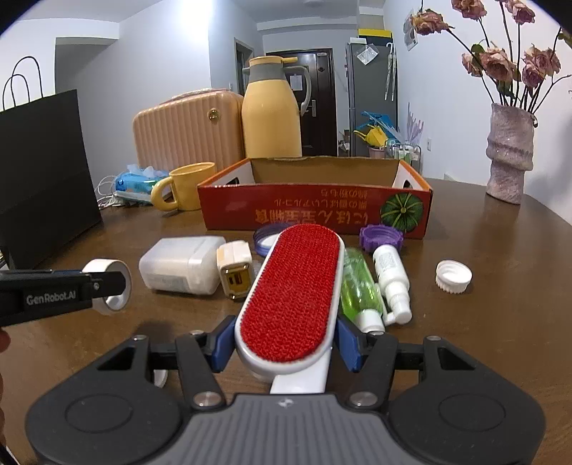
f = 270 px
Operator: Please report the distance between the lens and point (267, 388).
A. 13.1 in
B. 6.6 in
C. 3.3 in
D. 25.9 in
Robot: B. 6.6 in
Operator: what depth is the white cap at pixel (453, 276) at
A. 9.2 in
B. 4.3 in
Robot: A. 9.2 in
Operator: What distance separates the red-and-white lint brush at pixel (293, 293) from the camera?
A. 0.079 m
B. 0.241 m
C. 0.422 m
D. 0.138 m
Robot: D. 0.138 m
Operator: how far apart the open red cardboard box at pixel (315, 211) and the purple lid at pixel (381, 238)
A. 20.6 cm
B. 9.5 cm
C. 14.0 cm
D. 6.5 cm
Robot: B. 9.5 cm
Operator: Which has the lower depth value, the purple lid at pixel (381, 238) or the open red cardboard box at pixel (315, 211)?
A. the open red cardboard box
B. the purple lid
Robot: B. the purple lid
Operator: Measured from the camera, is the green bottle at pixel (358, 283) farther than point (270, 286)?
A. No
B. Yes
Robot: B. Yes
